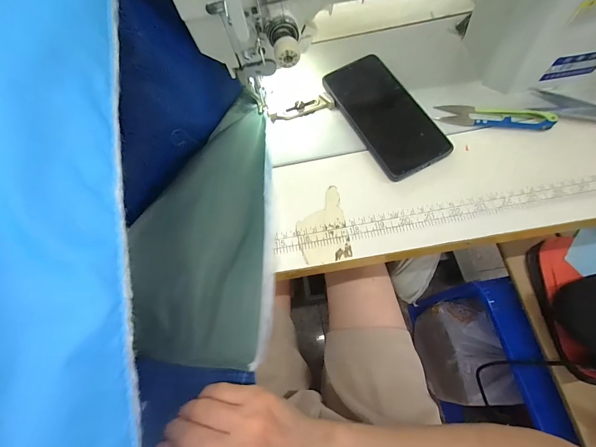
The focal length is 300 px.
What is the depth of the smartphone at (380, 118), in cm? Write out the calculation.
Edges: (348, 63), (424, 167)
Actual size across the line of sight ≈ 14.8 cm
Apparent size = √((424 - 348)² + (167 - 63)²) = 129 px
Distance from the camera = focal length × actual size / apparent size = 300 × 14.8 / 129 = 34.4 cm
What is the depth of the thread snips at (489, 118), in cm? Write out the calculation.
Edges: (434, 108), (557, 116)
Actual size across the line of sight ≈ 13.7 cm
Apparent size = √((557 - 434)² + (116 - 108)²) = 123 px
Distance from the camera = focal length × actual size / apparent size = 300 × 13.7 / 123 = 33.4 cm
